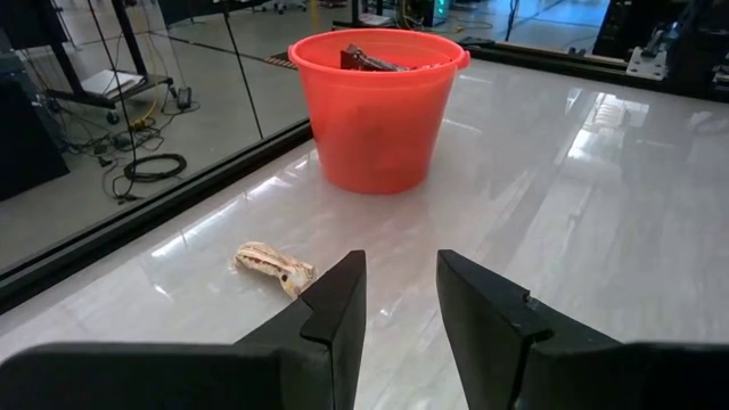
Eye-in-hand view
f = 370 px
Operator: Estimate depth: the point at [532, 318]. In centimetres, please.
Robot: 6.5 cm
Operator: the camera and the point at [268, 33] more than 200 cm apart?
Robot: Yes
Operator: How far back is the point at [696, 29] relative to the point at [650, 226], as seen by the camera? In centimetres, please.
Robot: 18.1 cm
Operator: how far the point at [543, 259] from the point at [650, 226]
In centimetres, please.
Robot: 12.1 cm
